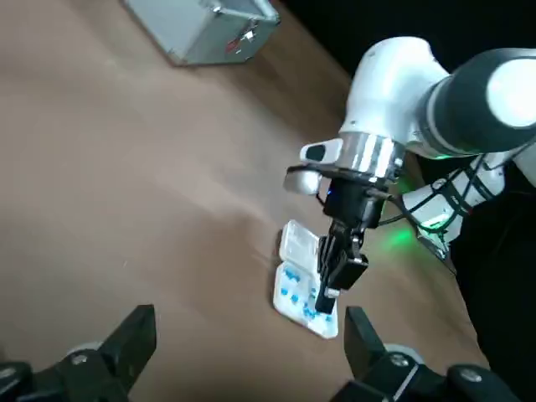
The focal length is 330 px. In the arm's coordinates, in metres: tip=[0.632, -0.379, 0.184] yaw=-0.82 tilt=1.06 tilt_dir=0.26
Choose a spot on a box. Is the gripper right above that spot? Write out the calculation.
Box: at (298, 284)
Where the gripper would land: (119, 385)
Error right in the image ≈ 0.195 m
Error up in the image ≈ 0.155 m
Image right, in the arm's axes = (cos(yaw), sin(yaw)) = (cos(-0.82), sin(-0.82)) = (0.682, -0.731)
Image up, in the arm's axes = (-sin(yaw), cos(yaw)) = (0.731, 0.682)
Move = error right × image right + error up × image up = 0.195 × (0.682, -0.731) + 0.155 × (0.731, 0.682) = (0.246, -0.037) m
Target = tip + move = (0.632, -0.379) + (0.246, -0.037) = (0.878, -0.416) m
Length of the move = √(0.246² + (-0.037)²) = 0.249 m
Lined up (within 0.02 m)? 0.249 ≥ 0.02, so no
